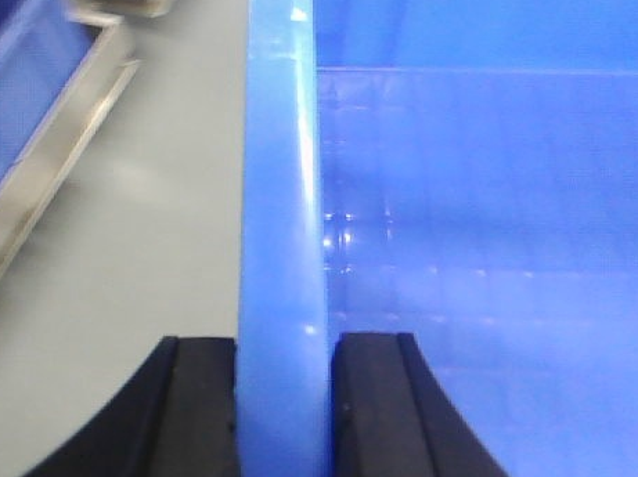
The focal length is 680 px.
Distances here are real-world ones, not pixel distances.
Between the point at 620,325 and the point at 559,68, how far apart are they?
0.386 ft

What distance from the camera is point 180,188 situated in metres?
1.103

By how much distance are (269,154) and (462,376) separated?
20.8cm

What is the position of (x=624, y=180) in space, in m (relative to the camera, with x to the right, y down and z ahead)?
(0.143, -0.028, 0.331)

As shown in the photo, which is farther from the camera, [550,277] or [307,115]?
[550,277]

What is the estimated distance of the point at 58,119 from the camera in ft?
3.646

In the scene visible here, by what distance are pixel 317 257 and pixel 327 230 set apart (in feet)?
0.693

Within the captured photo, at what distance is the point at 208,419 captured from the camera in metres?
0.091

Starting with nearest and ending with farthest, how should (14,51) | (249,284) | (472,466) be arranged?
(472,466), (249,284), (14,51)

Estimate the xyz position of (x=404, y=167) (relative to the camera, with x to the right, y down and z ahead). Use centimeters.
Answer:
(4.0, -3.3, 32.3)

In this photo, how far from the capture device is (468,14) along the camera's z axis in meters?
0.301

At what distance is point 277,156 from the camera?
0.369 feet

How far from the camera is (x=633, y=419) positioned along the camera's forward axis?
0.282m

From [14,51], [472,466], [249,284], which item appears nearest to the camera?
[472,466]

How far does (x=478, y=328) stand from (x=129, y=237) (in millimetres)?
832

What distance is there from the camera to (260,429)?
9.6 centimetres

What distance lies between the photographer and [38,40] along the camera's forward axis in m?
1.023

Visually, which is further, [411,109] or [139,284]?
[139,284]

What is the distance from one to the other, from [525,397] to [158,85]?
110.9cm

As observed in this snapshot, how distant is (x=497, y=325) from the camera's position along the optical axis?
30.9 cm

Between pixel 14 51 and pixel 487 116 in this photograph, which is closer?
pixel 487 116

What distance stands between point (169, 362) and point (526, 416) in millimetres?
209

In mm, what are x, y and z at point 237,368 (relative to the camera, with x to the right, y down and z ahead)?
(-12, 19, 99)
